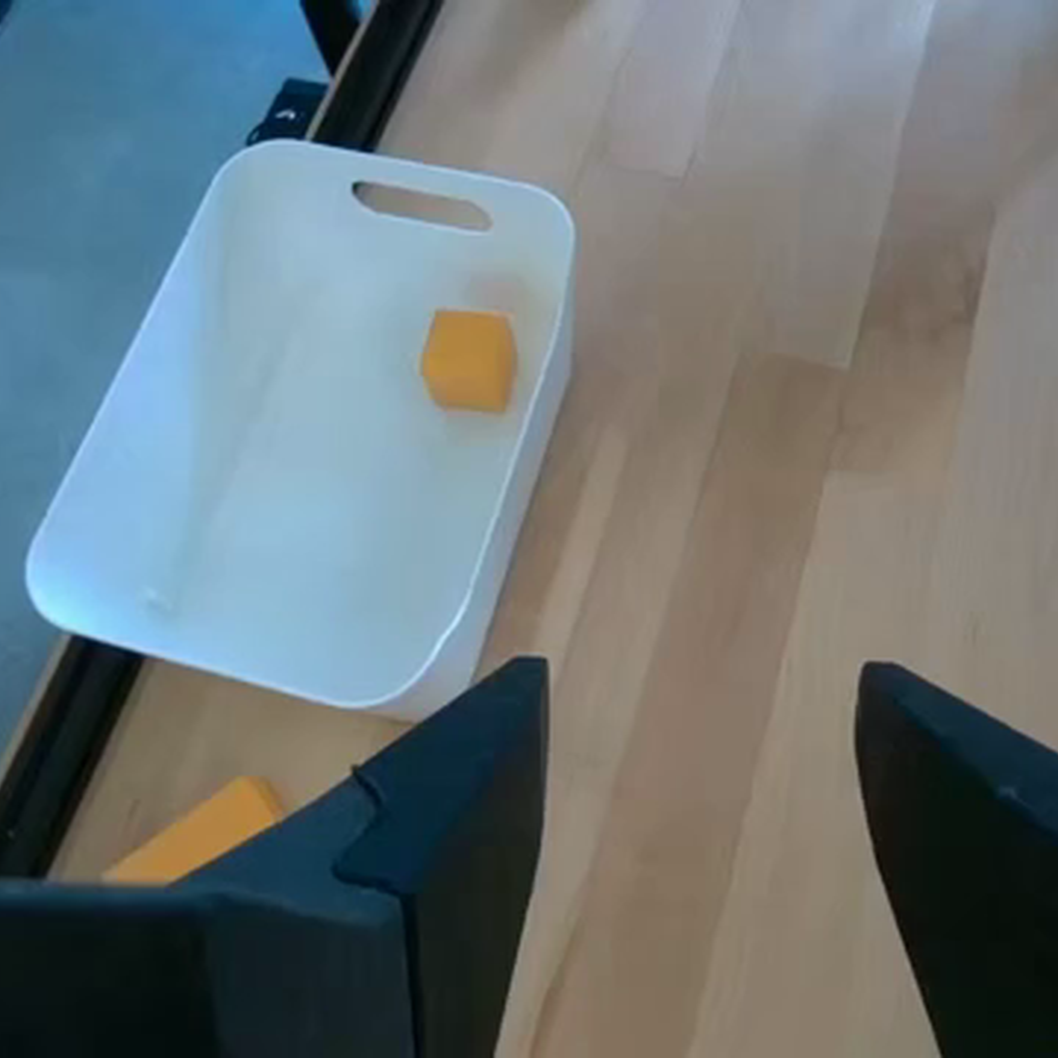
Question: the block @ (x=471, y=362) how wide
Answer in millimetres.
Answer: about 37 mm

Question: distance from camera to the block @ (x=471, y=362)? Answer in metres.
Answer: about 0.390 m

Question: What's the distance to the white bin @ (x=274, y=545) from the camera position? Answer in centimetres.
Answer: about 39.5 cm

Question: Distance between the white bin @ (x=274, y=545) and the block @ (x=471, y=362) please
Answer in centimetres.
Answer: about 11.2 cm

